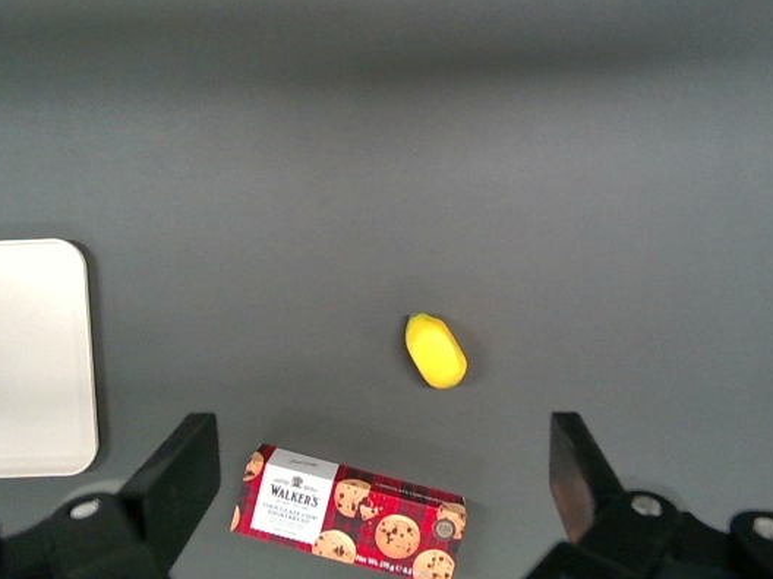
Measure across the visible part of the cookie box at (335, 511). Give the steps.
Physical size: about 21.9 cm
Endpoints: (243, 487), (458, 544)
Apparent size = sqrt((458 - 243)^2 + (544 - 487)^2) = 222 px
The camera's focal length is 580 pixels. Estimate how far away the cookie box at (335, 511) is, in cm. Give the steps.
Distance from the camera = focal length * physical size / apparent size = 580 * 21.9 / 222 = 57.2 cm
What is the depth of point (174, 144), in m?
0.637
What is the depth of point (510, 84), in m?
0.613
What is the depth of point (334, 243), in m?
0.627
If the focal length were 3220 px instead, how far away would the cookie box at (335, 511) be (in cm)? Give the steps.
Distance from the camera = focal length * physical size / apparent size = 3220 * 21.9 / 222 = 317.6 cm
